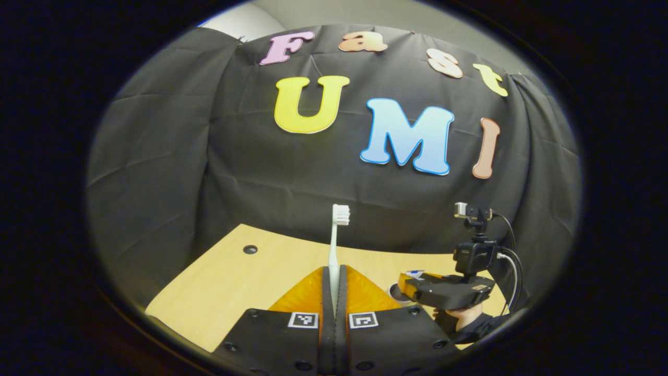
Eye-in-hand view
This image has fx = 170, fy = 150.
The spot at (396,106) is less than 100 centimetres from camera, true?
yes
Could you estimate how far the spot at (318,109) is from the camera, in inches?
26.7 inches
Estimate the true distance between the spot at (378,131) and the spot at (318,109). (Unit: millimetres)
300 millimetres
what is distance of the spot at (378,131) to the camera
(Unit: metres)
0.663 metres
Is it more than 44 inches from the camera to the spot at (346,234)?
no
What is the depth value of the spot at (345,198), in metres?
0.774 metres
